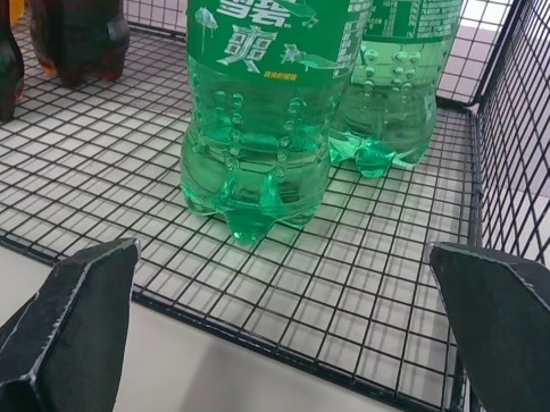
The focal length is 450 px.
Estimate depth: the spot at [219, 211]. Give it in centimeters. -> 19.4
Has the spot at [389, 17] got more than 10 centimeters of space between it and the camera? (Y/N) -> Y
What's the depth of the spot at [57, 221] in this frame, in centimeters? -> 19.1
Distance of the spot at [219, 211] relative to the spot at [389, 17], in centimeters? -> 11.5
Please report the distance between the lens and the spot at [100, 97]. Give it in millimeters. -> 308
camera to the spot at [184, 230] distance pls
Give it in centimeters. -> 20.3
